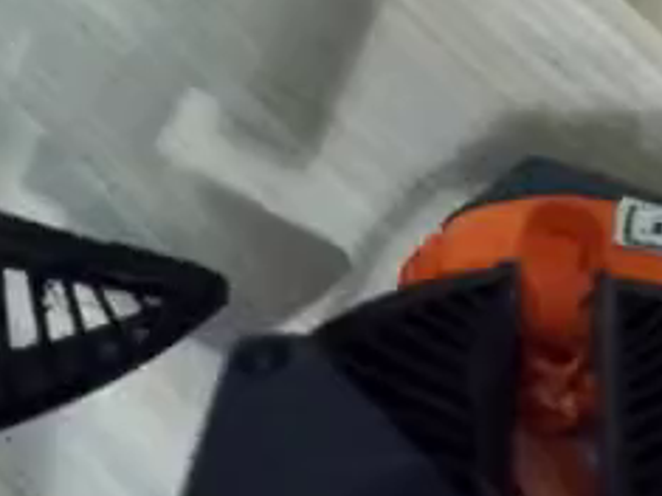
1. I'd like the distance from the camera to the point at [235, 291]. Reply in plain English.
From where the picture was taken, the point at [235, 291] is about 31.2 centimetres away.
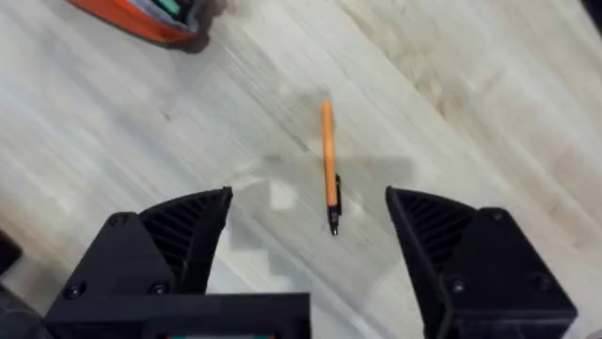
2. I'd like the distance from the camera to the point at [549, 92]. Reply in plain English.
From where the picture was taken, the point at [549, 92] is about 39.7 centimetres away.
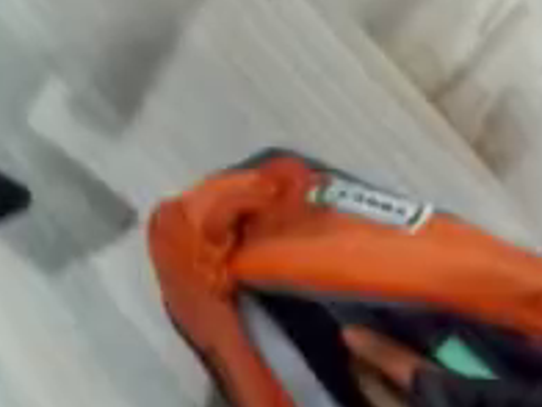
3. I'd like the distance from the camera to the point at [23, 397]. Reply in plain English.
From where the picture was taken, the point at [23, 397] is about 40.5 centimetres away.
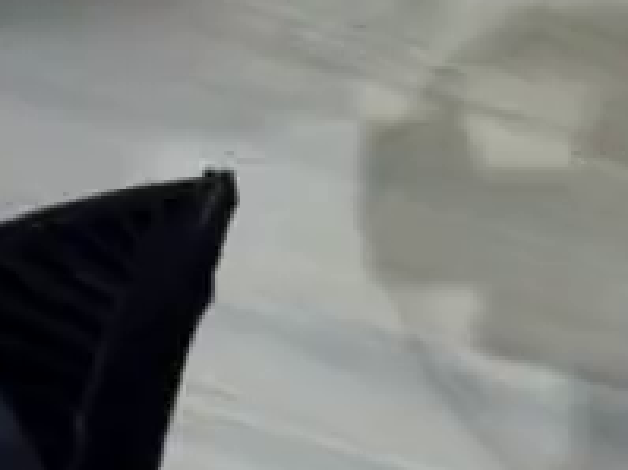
4. I'd like the distance from the camera to the point at [421, 389]. Reply in plain English.
From where the picture was taken, the point at [421, 389] is about 47.6 centimetres away.
